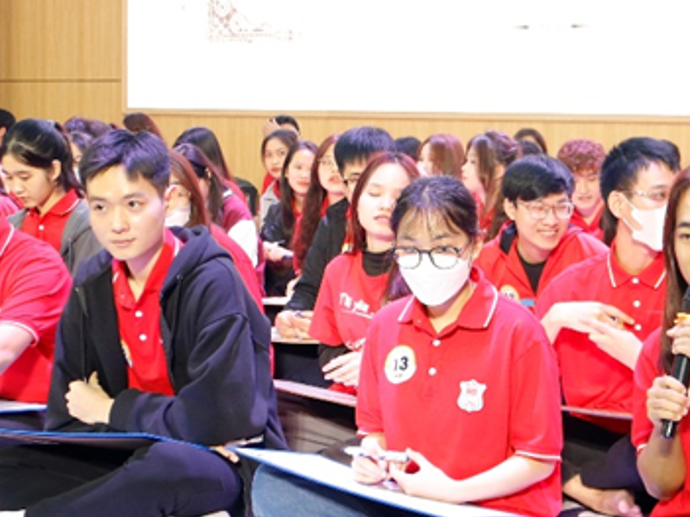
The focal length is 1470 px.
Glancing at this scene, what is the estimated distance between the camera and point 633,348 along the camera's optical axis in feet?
11.0

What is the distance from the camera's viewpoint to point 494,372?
2889 millimetres

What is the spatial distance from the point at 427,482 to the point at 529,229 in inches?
48.9

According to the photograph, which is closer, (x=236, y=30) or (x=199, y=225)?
(x=199, y=225)

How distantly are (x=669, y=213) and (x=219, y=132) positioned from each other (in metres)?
7.05

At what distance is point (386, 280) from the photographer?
3.98 meters

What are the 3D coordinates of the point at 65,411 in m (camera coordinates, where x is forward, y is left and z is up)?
(3.55, 0.64, -0.35)

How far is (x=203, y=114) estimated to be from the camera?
9427 mm

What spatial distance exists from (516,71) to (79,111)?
370 cm

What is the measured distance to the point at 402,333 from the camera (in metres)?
3.02

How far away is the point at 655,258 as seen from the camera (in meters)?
3.58

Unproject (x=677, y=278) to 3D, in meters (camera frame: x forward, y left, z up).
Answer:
(2.42, -0.55, -0.03)

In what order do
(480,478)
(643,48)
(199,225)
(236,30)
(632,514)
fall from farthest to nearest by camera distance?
(236,30) → (643,48) → (199,225) → (632,514) → (480,478)

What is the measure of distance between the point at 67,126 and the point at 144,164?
10.0 ft

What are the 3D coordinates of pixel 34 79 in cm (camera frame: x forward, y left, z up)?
(1064, 217, 127)

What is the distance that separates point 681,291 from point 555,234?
1607 millimetres

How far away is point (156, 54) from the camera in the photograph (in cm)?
967

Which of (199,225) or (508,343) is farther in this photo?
(199,225)

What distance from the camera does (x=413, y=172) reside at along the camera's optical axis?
13.0ft

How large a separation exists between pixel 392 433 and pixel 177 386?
61 cm

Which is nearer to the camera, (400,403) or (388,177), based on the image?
(400,403)

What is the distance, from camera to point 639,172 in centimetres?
359

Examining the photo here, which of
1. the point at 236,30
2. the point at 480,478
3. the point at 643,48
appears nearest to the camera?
the point at 480,478
